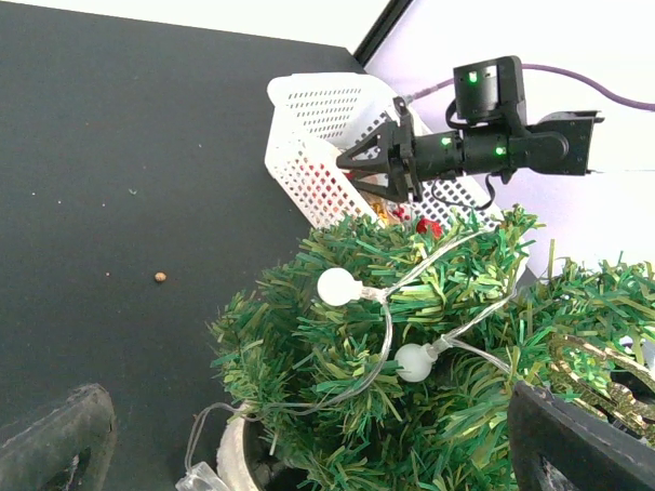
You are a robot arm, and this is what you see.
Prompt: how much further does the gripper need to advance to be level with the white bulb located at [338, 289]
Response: approximately 0.076 metres

